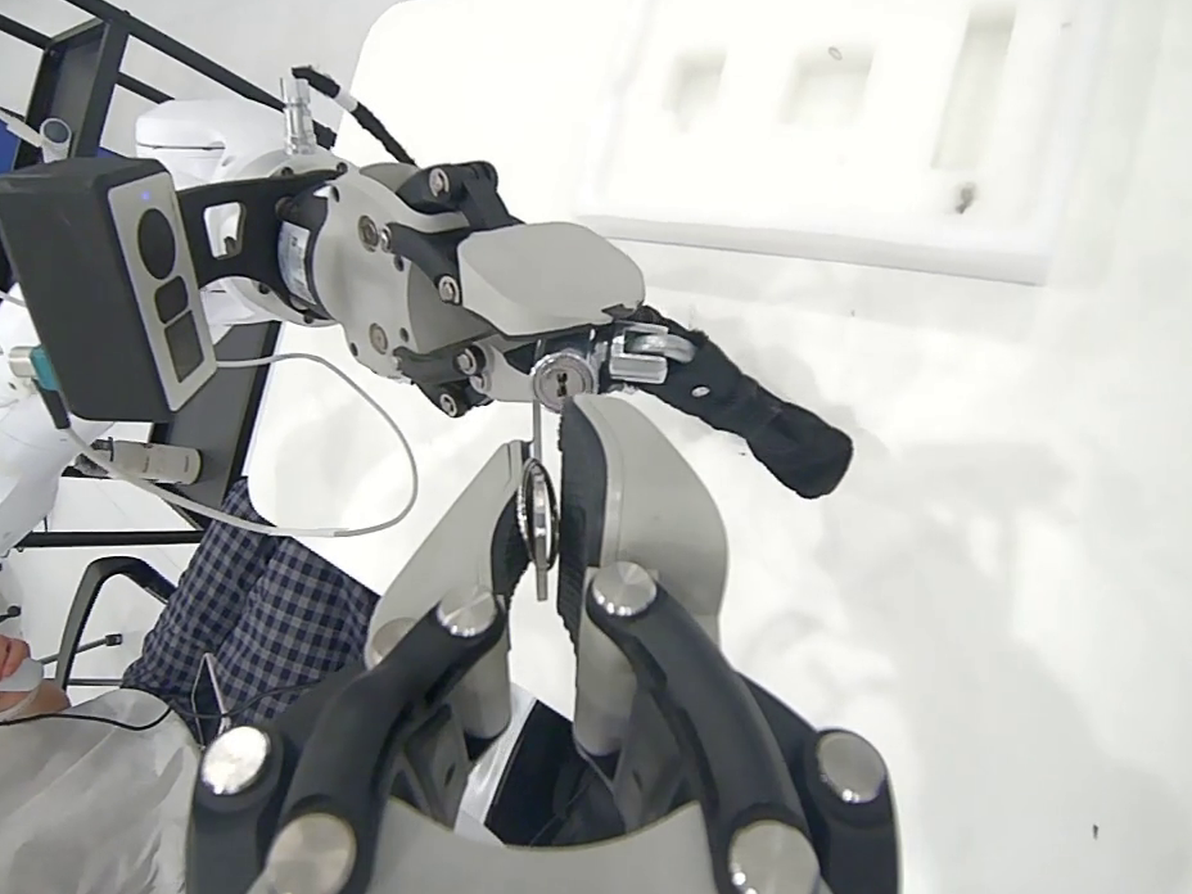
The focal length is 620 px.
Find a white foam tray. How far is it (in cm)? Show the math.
Position in the image: (862, 91)
Edges: (619, 43), (1089, 93)
Size in pixels = sqrt((1089 - 619)^2 + (93 - 43)^2) = 473 px
Actual size ≈ 30.6 cm
Distance = focal length * actual size / size in pixels = 620 * 30.6 / 473 = 40.1 cm
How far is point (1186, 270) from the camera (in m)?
0.298
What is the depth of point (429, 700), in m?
0.077
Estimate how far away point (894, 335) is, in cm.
37.3
